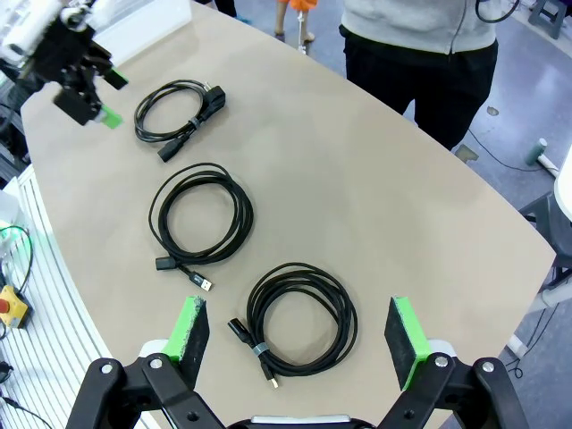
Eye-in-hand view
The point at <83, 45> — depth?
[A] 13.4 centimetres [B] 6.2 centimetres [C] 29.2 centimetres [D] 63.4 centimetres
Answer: C
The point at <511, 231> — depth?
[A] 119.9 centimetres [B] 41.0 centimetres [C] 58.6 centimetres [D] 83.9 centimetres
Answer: B
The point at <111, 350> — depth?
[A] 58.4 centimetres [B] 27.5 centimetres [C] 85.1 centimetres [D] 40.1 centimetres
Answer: D
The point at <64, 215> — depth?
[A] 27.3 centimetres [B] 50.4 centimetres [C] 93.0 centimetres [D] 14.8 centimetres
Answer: B
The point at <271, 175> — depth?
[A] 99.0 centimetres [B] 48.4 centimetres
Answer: B
